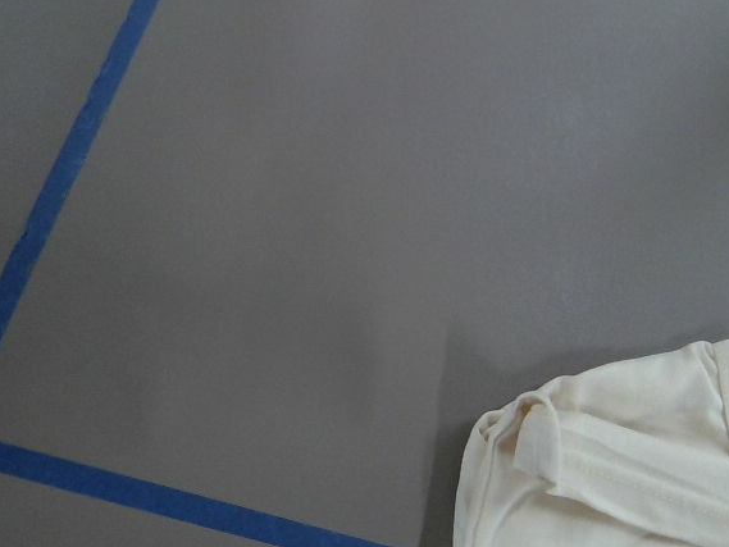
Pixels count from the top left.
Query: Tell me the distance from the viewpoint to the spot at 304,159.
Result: 266 mm
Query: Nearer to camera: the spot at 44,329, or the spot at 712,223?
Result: the spot at 44,329
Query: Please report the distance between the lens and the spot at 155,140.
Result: 255 mm
